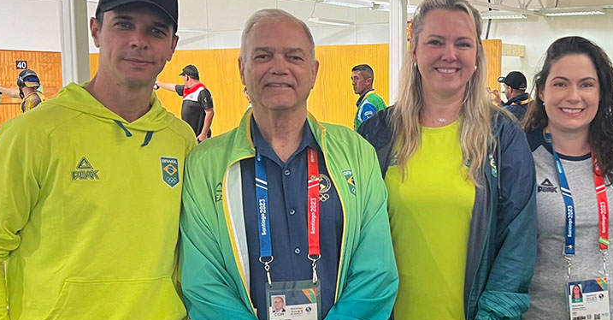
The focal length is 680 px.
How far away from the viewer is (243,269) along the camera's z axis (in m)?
1.58

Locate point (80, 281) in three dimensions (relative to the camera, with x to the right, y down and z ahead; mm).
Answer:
(-503, 272, 1568)

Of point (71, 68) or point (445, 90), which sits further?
point (71, 68)

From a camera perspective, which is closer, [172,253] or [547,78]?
[172,253]

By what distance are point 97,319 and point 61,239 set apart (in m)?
0.20

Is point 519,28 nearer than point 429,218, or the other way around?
point 429,218

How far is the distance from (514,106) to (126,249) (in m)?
4.98

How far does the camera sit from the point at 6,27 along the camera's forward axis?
1410cm

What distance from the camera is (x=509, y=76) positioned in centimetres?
670

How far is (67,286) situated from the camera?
1563 millimetres

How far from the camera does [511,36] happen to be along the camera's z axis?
15.2 m

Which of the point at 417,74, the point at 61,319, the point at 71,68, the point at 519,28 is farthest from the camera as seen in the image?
the point at 519,28

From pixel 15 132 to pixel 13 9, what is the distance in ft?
45.8

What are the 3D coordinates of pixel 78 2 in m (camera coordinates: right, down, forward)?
(-1.69, -1.17, 5.24)

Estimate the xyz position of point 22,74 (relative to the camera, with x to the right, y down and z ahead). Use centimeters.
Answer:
(-335, -101, 839)

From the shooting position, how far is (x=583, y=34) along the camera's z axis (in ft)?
46.9

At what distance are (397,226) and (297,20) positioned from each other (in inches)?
23.7

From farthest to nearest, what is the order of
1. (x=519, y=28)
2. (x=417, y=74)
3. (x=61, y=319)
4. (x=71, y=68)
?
(x=519, y=28) → (x=71, y=68) → (x=417, y=74) → (x=61, y=319)

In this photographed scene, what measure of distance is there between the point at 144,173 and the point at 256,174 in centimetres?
26

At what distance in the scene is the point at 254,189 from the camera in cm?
164

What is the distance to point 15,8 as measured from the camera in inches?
560

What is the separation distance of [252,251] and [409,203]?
45 cm

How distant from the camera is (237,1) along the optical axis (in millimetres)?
16764
